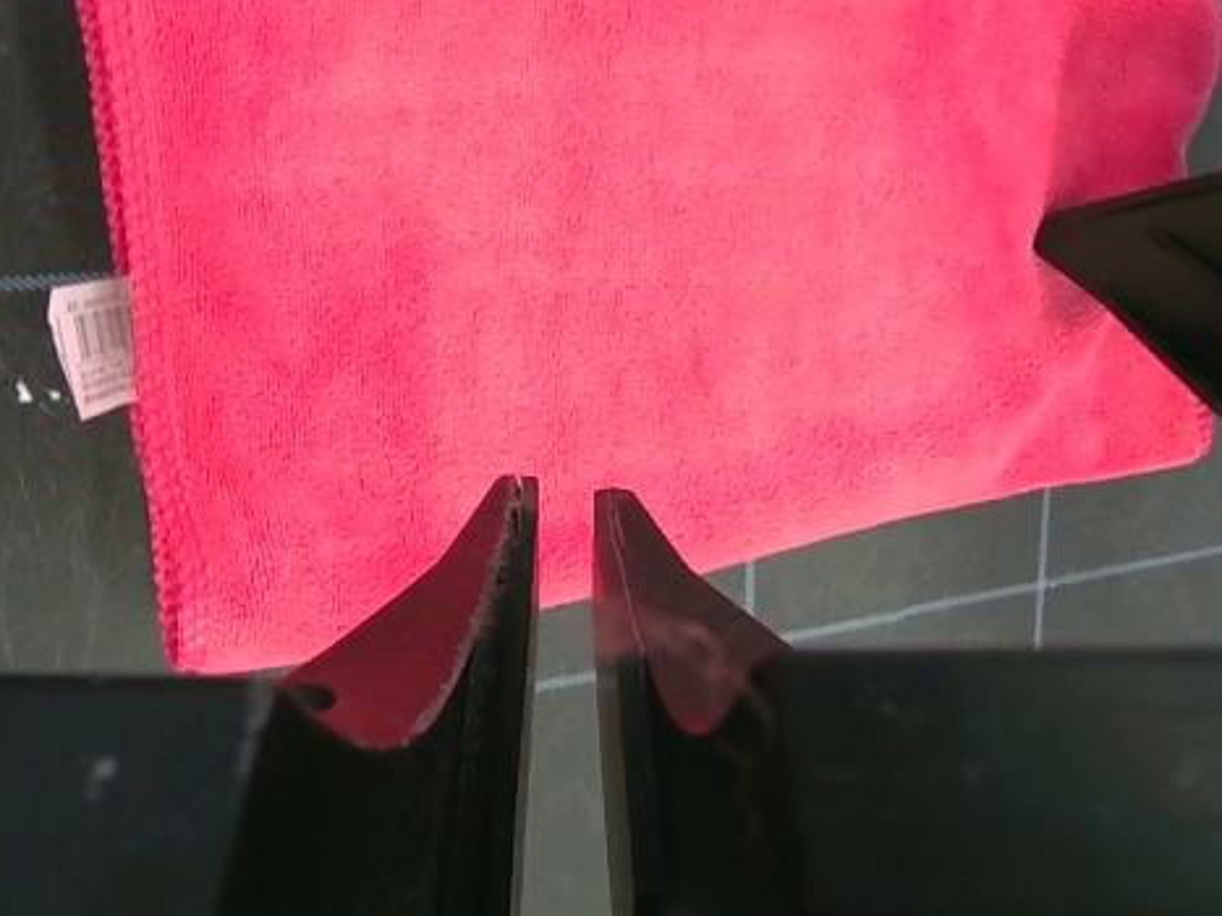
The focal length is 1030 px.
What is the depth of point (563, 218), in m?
0.23
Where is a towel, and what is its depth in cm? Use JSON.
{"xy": [655, 205], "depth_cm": 24.2}
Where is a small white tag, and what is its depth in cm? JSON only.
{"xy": [92, 323], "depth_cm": 19.5}
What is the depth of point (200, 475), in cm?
20.5
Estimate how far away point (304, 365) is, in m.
0.21
